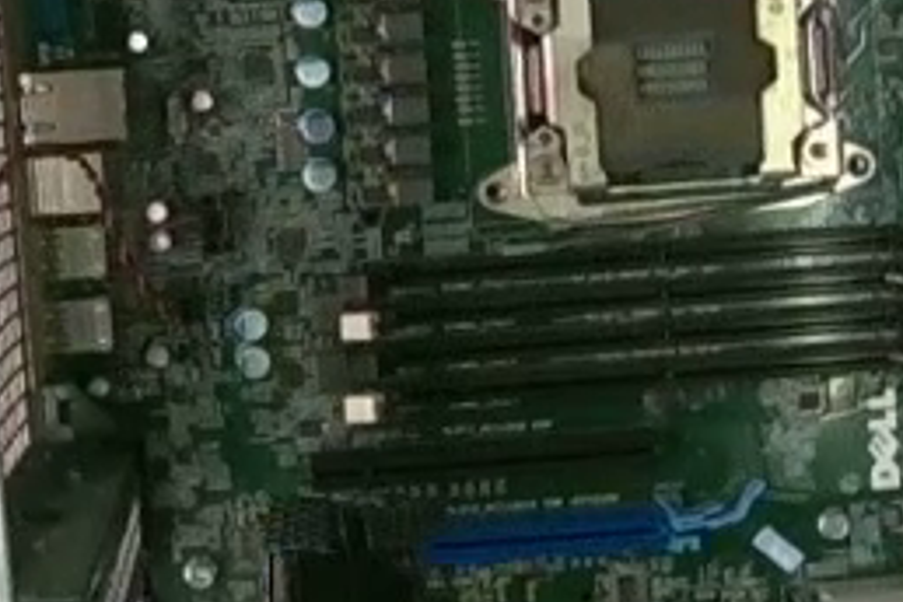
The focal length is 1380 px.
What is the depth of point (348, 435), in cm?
35.6
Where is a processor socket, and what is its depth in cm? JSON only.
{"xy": [677, 89], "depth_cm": 35.3}
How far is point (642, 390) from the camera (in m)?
0.36
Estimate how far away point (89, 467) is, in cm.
33.4
